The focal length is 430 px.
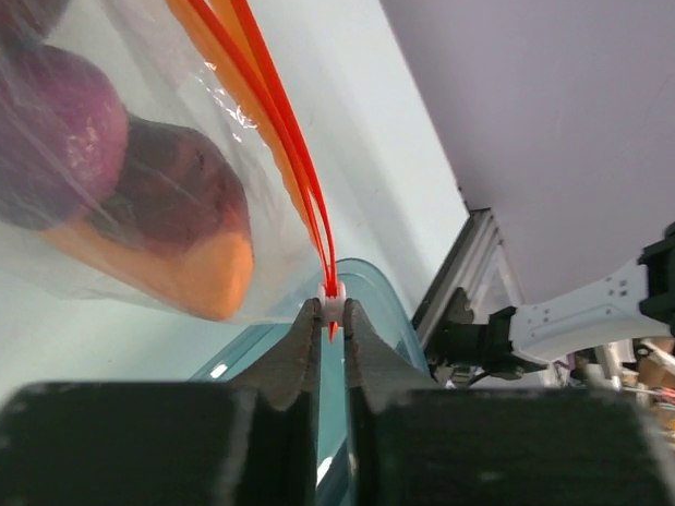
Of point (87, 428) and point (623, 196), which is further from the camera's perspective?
point (623, 196)

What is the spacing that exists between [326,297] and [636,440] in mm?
115

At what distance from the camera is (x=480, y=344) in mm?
588

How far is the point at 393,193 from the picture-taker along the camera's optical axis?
59.5cm

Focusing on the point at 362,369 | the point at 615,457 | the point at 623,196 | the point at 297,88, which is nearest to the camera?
the point at 615,457

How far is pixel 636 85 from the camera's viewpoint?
588 mm

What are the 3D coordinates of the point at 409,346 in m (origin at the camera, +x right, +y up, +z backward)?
(0.079, -0.103, -0.467)

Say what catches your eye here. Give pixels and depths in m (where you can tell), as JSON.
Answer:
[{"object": "fake food", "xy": [193, 265]}, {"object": "white slider", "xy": [332, 304], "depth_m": 0.143}, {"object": "orange zip strip", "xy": [272, 124]}]

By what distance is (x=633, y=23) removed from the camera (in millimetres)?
548

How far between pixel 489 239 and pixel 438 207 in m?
0.18

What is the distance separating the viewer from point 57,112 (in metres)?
0.25

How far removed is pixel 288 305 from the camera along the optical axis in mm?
423

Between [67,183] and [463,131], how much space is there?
25.27 inches

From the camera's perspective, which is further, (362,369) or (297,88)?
(297,88)

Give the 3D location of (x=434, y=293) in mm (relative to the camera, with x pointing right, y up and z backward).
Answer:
(150, -63, -655)

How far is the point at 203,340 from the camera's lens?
35.9 centimetres

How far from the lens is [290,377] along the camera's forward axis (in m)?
0.08

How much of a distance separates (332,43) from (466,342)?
17.22 inches
